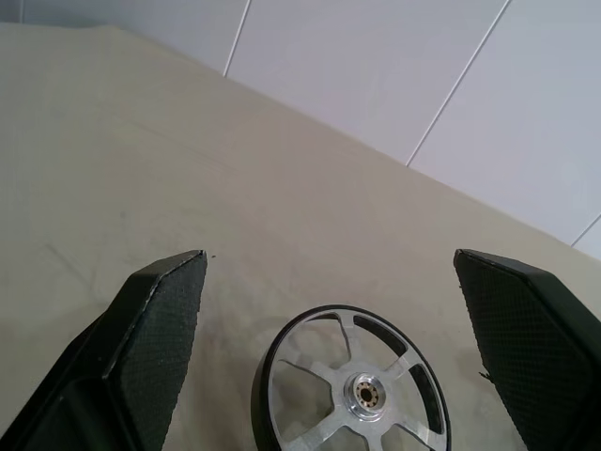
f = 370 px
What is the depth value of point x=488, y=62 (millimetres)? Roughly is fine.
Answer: 618 mm
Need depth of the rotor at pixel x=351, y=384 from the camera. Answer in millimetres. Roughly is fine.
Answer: 139 mm
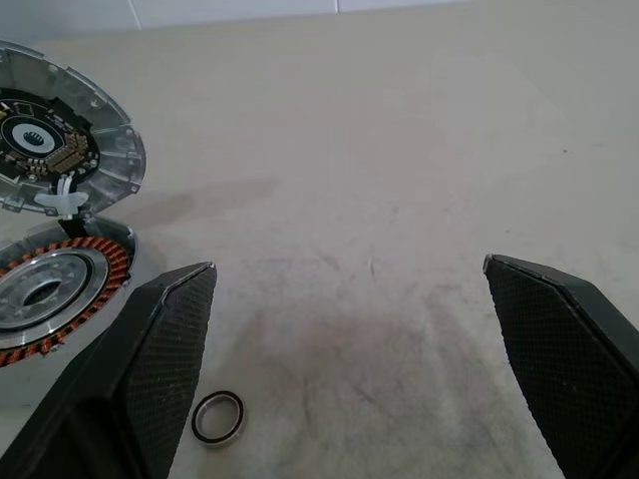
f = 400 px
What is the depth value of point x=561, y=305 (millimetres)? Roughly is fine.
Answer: 74 mm
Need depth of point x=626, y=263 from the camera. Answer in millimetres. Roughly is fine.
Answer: 169 mm
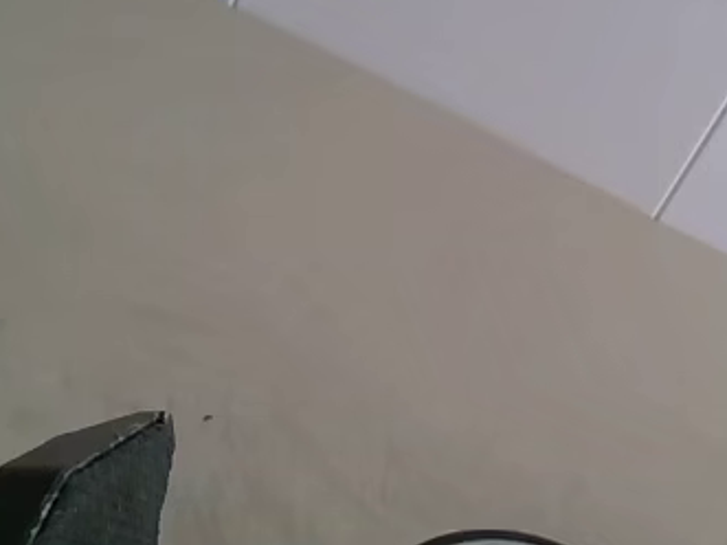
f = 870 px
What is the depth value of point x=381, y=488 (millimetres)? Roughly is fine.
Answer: 227 mm
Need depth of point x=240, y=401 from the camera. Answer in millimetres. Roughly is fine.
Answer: 236 mm
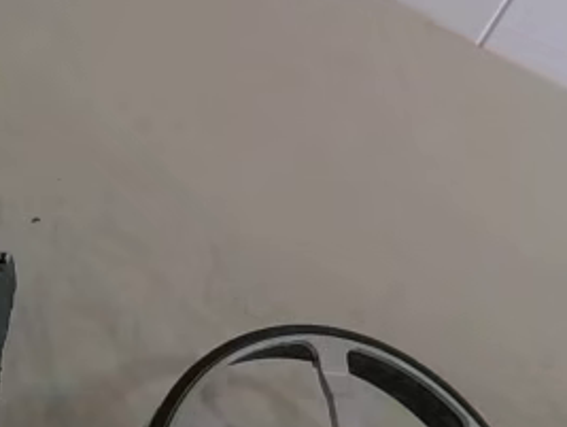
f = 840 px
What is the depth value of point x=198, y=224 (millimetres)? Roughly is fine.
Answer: 255 mm
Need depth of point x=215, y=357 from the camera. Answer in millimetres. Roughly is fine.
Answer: 153 mm
